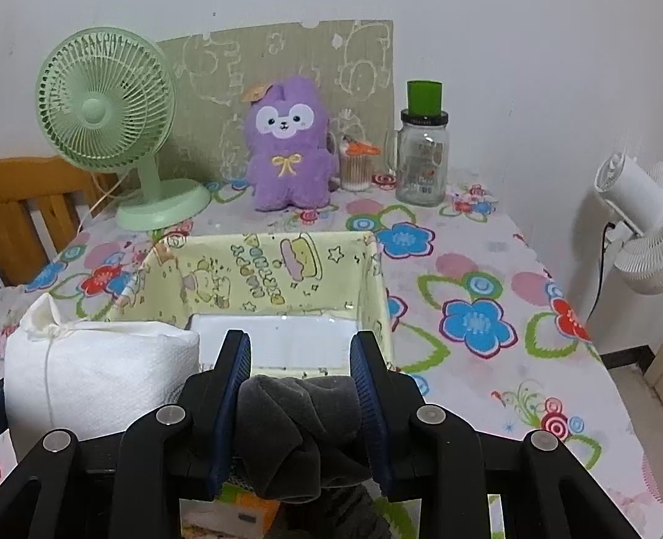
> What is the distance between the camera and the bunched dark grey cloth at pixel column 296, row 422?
3.9 in.
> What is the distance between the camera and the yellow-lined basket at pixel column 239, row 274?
13.4 in.
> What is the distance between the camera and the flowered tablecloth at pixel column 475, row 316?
14.7 in.
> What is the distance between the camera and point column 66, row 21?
19.3 in.
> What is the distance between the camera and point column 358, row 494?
8.3 in.
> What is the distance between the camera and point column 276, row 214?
22.7 in.
